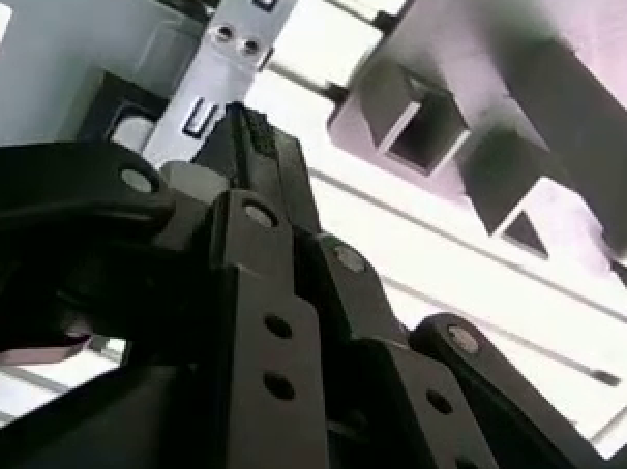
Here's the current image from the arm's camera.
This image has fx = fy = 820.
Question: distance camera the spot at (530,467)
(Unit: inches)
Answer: Approx. 4.3in.

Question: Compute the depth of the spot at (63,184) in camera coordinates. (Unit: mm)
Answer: Approx. 103mm.

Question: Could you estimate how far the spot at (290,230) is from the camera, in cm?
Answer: Approx. 12.4cm.

